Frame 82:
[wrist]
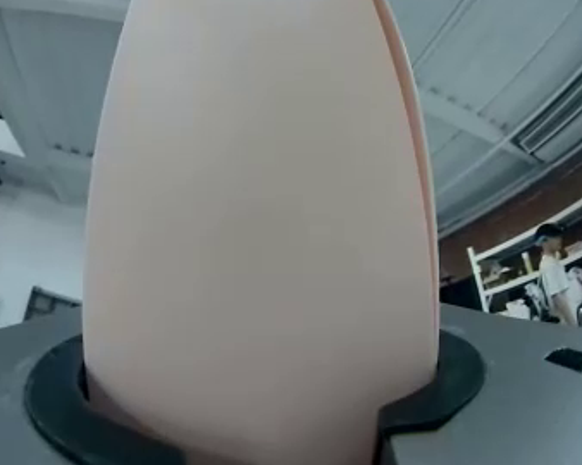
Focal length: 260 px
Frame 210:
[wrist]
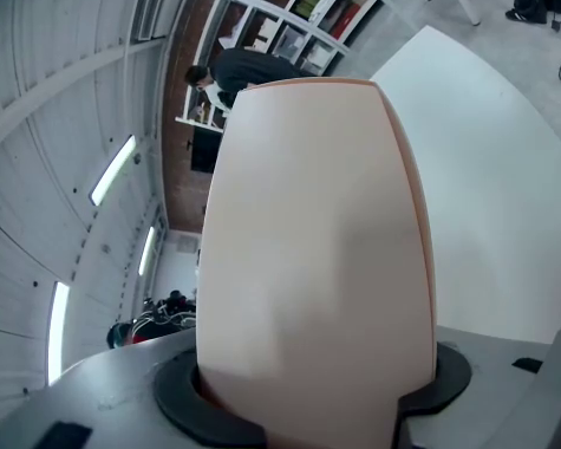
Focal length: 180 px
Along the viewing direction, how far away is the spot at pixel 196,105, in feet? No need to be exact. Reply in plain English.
The spot at pixel 196,105 appears at a camera distance of 9 feet.

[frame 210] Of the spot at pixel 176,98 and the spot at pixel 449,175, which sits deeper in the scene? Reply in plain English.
As for the spot at pixel 176,98 and the spot at pixel 449,175, the farther away is the spot at pixel 176,98.

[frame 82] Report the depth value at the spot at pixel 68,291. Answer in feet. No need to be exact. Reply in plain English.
Measured from the camera, the spot at pixel 68,291 is 10 feet away.

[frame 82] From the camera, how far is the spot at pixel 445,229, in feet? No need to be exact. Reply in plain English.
The distance between the lens and the spot at pixel 445,229 is 14 feet.

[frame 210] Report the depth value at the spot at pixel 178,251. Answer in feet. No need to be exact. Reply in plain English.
The spot at pixel 178,251 lies at roughly 17 feet from the camera.

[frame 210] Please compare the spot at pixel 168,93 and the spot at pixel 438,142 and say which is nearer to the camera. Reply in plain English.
When the spot at pixel 168,93 and the spot at pixel 438,142 are compared by distance to the camera, the closer is the spot at pixel 438,142.

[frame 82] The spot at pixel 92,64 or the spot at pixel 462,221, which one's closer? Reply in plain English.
Between the spot at pixel 462,221 and the spot at pixel 92,64, the lens is nearest to the spot at pixel 92,64.

